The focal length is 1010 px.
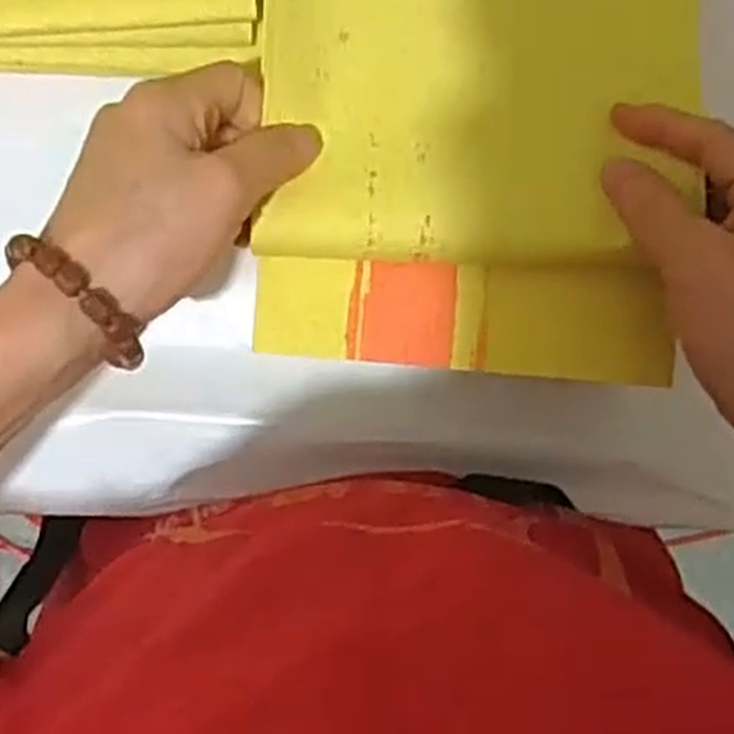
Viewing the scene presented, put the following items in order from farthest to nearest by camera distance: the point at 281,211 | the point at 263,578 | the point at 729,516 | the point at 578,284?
the point at 729,516 → the point at 578,284 → the point at 281,211 → the point at 263,578

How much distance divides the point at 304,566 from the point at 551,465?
18.8 centimetres

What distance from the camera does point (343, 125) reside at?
14.06 inches

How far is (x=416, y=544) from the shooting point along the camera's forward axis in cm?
30.1

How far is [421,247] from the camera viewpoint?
354 mm

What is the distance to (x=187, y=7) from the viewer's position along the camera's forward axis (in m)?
0.38

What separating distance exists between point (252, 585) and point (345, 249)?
12.3 centimetres

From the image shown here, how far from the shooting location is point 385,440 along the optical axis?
1.486 ft

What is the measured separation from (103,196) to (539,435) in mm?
226

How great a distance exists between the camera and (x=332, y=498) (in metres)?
0.34

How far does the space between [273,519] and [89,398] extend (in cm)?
13.2

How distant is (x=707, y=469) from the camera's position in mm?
435

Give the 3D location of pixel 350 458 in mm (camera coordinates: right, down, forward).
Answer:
(-7, 40, 457)

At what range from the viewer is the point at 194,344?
42.7cm

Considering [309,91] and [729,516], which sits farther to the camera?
[729,516]

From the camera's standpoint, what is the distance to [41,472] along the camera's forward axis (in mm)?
440

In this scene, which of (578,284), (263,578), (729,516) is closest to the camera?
(263,578)

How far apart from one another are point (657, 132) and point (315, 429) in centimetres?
19.4

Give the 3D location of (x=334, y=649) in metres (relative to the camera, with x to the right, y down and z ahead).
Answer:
(-0.007, 0.064, 0.240)

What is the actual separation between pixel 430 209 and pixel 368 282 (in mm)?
38

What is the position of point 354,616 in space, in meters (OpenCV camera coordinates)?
(-0.003, 0.061, 0.258)

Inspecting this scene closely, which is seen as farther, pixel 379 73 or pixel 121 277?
pixel 379 73

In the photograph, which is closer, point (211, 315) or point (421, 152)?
point (421, 152)
